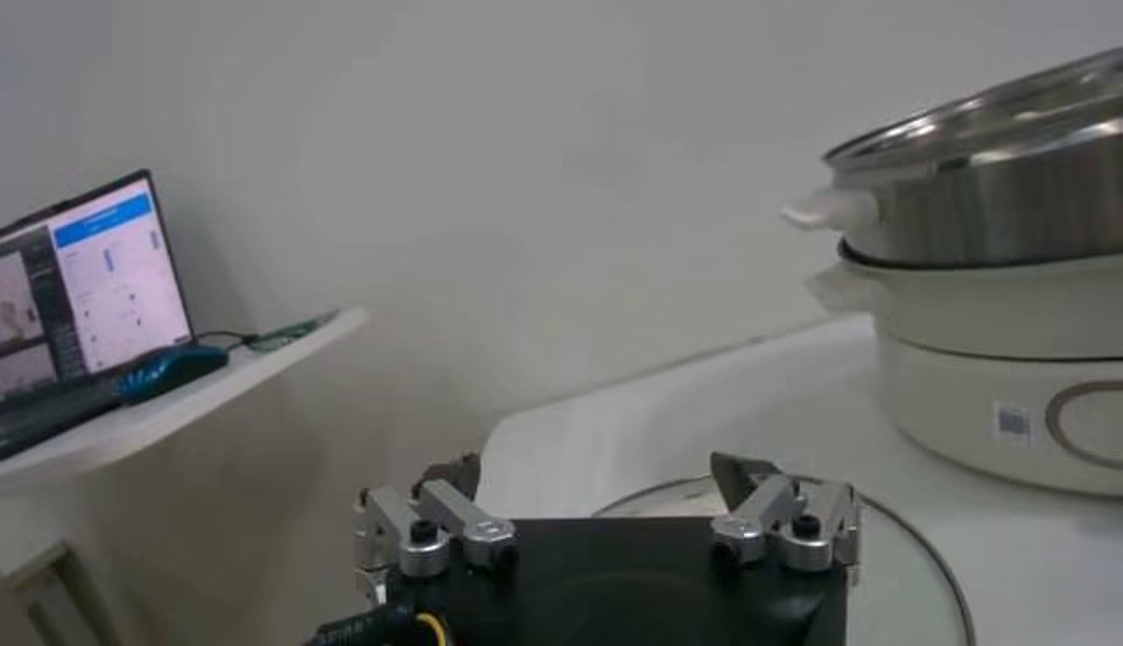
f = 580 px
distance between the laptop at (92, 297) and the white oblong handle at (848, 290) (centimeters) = 90.8
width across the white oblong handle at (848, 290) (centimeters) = 3.2
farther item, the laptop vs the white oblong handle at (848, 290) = laptop
